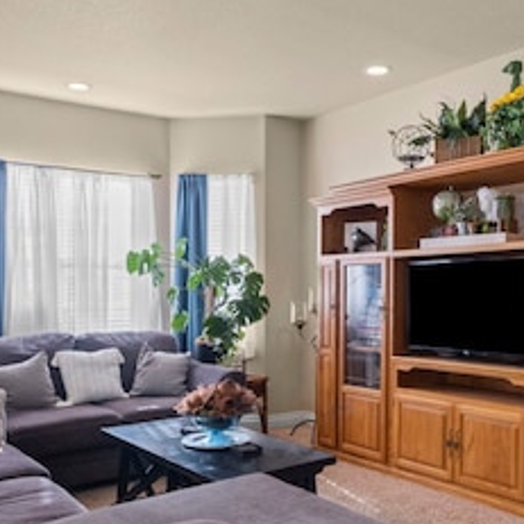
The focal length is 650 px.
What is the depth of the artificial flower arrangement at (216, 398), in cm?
302.3
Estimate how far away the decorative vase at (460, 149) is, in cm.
393.2
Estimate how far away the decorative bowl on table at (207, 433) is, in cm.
309.0
